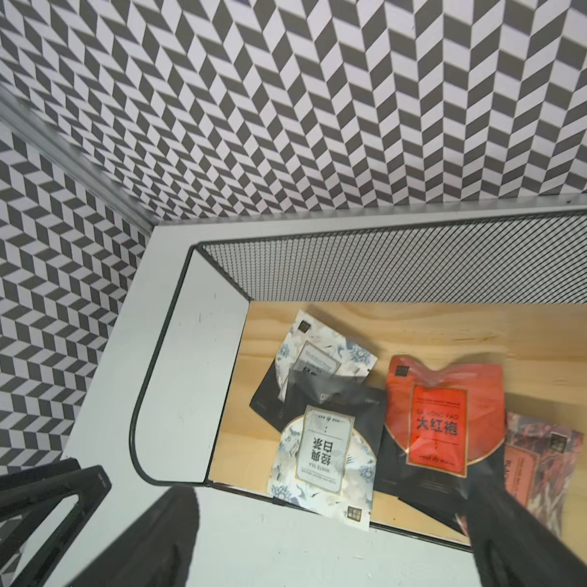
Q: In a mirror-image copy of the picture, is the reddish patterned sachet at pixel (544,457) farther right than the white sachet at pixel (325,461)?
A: no
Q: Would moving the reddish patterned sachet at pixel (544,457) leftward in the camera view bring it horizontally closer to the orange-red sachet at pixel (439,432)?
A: yes
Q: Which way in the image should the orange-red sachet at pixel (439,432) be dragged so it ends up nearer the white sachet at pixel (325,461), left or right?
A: left
